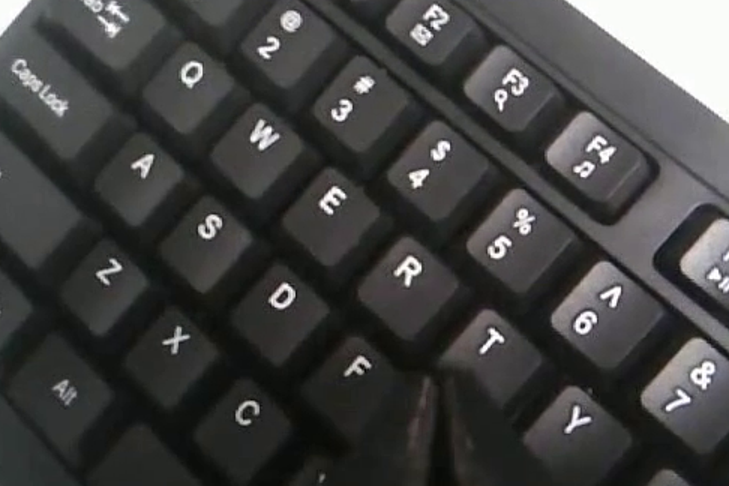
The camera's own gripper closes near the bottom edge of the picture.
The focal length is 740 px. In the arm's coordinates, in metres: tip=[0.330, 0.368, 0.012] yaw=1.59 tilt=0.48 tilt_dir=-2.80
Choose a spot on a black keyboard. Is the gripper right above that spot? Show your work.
Black keyboard: pixel (278, 170)
Going straight down, the gripper lands at: (442, 461)
Offset right in the picture ~ -0.032 m
Offset up in the picture ~ 0.051 m
Picture right, in the arm's axes = (cos(yaw), sin(yaw)) = (cos(1.59), sin(1.59)) = (-0.019, 1.000)
Picture up, in the arm's axes = (-sin(yaw), cos(yaw)) = (-1.000, -0.019)
Move = offset right * picture right + offset up * picture up = -0.032 * (-0.019, 1.000) + 0.051 * (-1.000, -0.019) = (-0.050, -0.033) m
New position = tip + move = (0.330, 0.368) + (-0.050, -0.033) = (0.280, 0.335) m
Distance to move = sqrt((-0.050)**2 + (-0.033)**2) = 0.060 m
Lined up (within 0.02 m)? 0.060 >= 0.02, so no
